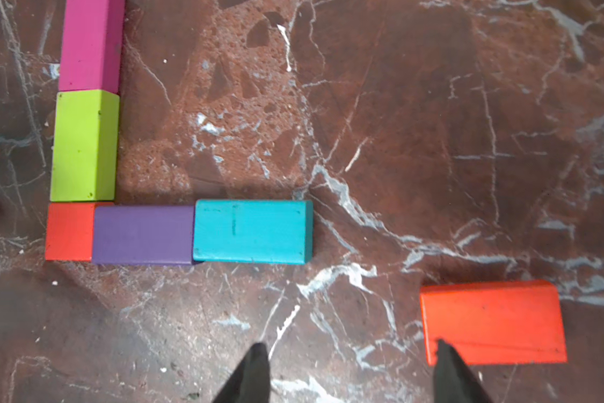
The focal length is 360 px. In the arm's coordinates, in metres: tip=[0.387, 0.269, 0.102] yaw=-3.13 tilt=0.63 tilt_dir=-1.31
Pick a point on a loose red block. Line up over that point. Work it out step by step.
Loose red block: pixel (493, 320)
Going straight down, the gripper lands at: (383, 285)
Offset right in the image ≈ 0.050 m
Offset up in the image ≈ -0.010 m
Image right, in the arm's axes = (cos(yaw), sin(yaw)) = (cos(-3.13), sin(-3.13)) = (-1.000, -0.012)
Image up, in the arm's axes = (-sin(yaw), cos(yaw)) = (0.012, -1.000)
Move = offset right × image right + offset up × image up = 0.050 × (-1.000, -0.012) + (-0.010) × (0.012, -1.000) = (-0.050, 0.009) m
Goal = tip + move = (0.387, 0.269) + (-0.050, 0.009) = (0.337, 0.278) m
Length of the move = √((-0.050)² + 0.009²) = 0.051 m
Lined up before moving (within 0.02 m)? 0.051 ≥ 0.02, so no
